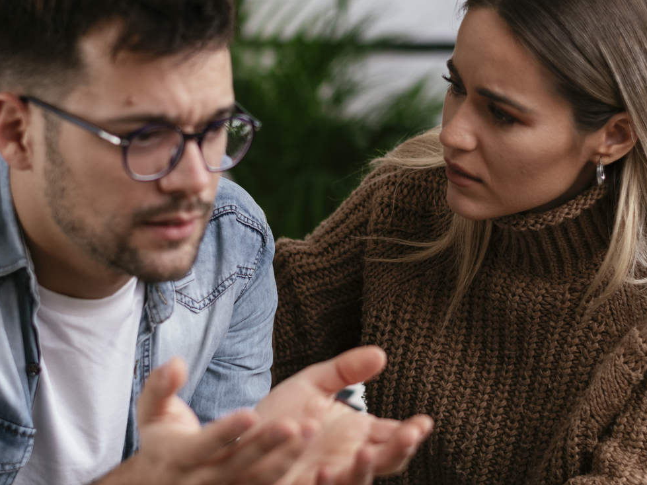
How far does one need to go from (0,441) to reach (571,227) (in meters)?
0.70

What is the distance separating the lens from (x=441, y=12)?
3.30 meters

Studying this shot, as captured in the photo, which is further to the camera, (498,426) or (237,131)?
(498,426)

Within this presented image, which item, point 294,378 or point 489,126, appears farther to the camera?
point 489,126

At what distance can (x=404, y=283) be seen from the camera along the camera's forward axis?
5.36 feet

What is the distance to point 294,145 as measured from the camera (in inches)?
103

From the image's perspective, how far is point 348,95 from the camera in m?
2.69

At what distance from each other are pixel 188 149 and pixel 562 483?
633mm

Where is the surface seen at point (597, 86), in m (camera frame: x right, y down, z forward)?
(0.31, -0.18, 1.46)

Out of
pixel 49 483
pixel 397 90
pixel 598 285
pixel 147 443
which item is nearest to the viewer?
pixel 147 443

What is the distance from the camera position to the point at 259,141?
8.51 ft

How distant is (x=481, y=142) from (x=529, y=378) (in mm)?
297

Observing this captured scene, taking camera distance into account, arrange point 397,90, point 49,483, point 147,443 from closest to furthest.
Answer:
point 147,443 < point 49,483 < point 397,90

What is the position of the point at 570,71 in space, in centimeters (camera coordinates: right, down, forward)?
(28, -19, 145)

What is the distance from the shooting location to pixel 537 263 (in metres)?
1.57

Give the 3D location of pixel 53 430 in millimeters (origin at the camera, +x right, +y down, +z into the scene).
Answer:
(-264, 184, 1265)

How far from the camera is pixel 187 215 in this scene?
1.14m

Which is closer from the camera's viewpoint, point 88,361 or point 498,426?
point 88,361

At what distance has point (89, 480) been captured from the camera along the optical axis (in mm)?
1292

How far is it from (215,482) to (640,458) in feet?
1.94

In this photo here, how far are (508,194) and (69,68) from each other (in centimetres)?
58

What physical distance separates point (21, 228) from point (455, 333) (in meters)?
0.60

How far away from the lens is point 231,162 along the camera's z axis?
121 cm
